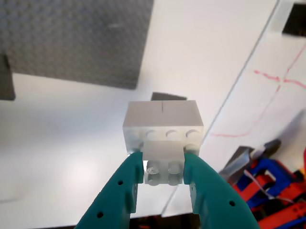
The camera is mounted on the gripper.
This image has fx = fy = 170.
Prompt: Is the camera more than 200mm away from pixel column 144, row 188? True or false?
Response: True

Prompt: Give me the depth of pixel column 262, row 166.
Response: Its depth is about 352mm.

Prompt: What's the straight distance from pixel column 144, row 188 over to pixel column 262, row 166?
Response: Around 252mm.

